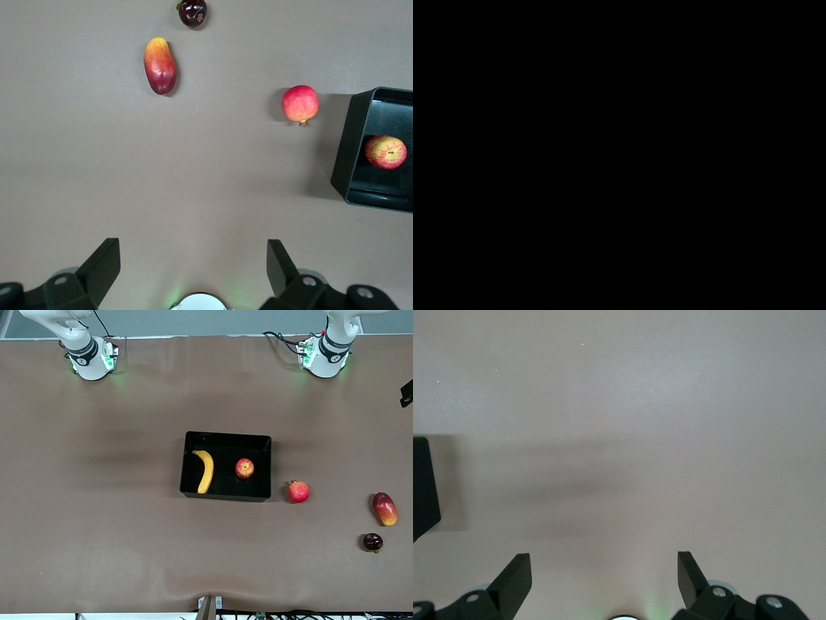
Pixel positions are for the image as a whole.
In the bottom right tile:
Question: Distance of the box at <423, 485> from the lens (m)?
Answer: Roughly 0.586 metres

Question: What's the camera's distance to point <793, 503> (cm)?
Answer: Roughly 63.6 centimetres

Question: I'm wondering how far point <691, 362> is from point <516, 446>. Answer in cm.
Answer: Roughly 45.9 centimetres

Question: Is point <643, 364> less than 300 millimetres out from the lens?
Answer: No

